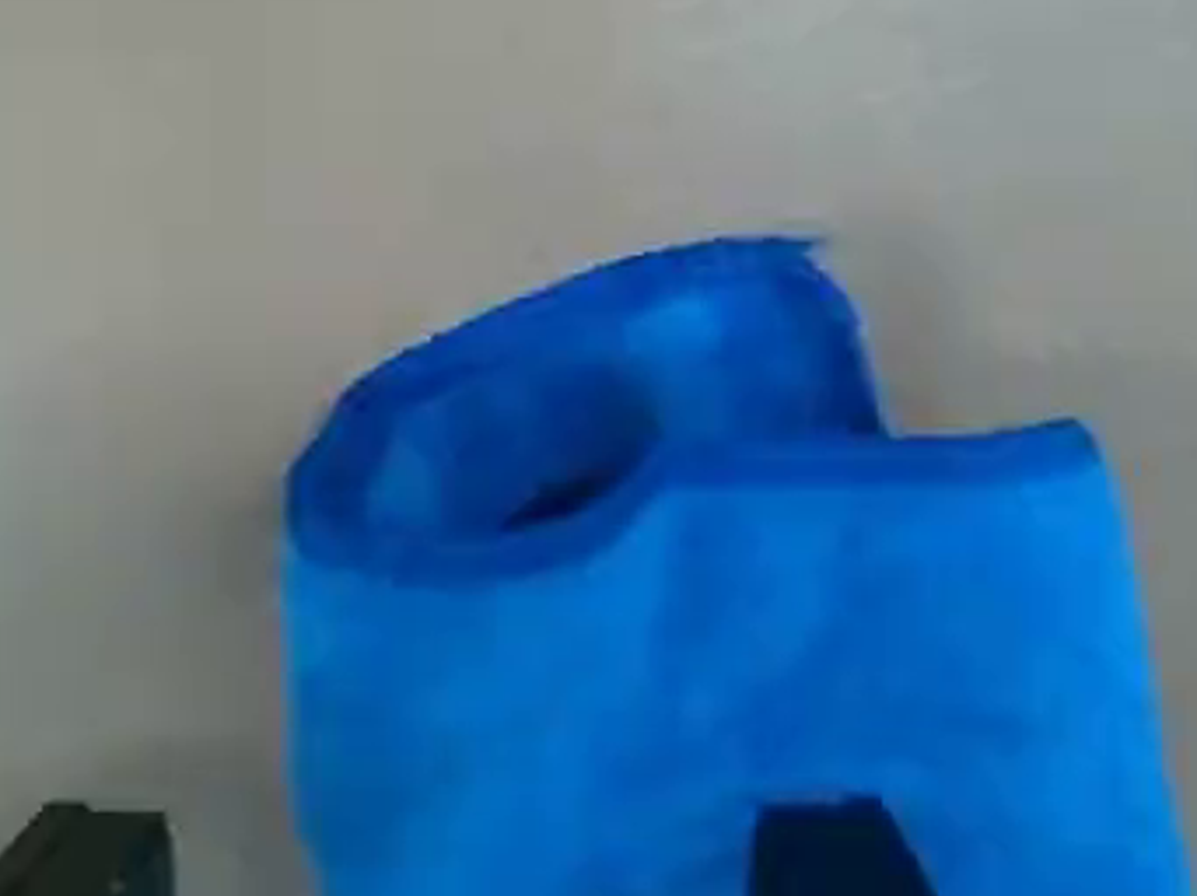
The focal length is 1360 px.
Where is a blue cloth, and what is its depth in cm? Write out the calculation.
Position in the image: (635, 586)
Opposite edges: (295, 776), (1149, 701)
Size in the image = √((1149 − 295)² + (776 − 701)²) = 857 px
Real size ≈ 10.2 cm
Distance from the camera = focal length × real size ÷ size in the image = 1360 × 10.2 ÷ 857 = 16.2 cm
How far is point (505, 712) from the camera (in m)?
0.158
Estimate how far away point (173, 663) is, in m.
0.196
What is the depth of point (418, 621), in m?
0.156
